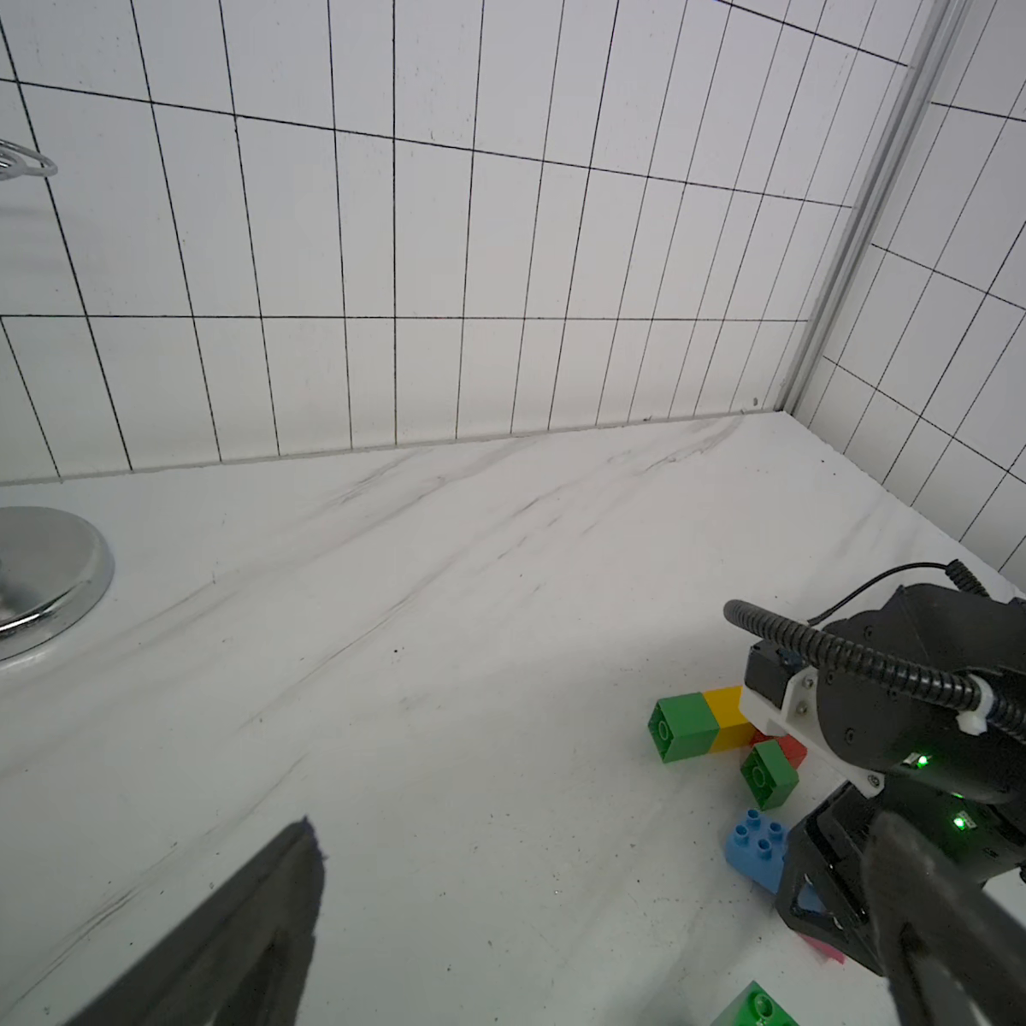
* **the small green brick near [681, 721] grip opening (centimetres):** 5
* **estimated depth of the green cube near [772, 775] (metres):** 0.40
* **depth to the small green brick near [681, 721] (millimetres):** 417
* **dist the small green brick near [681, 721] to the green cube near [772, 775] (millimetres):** 69
